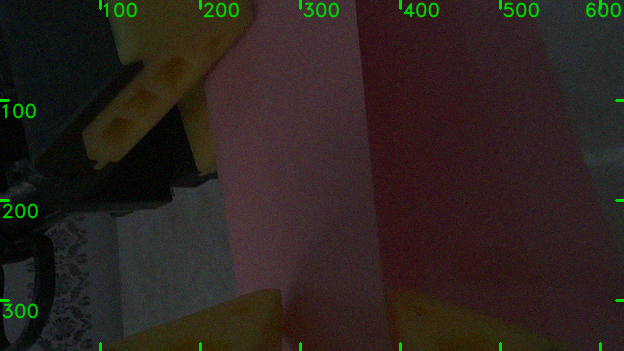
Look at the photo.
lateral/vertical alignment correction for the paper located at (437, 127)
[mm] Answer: 30mm to the right / 27mm up
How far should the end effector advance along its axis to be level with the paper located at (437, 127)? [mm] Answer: 42mm
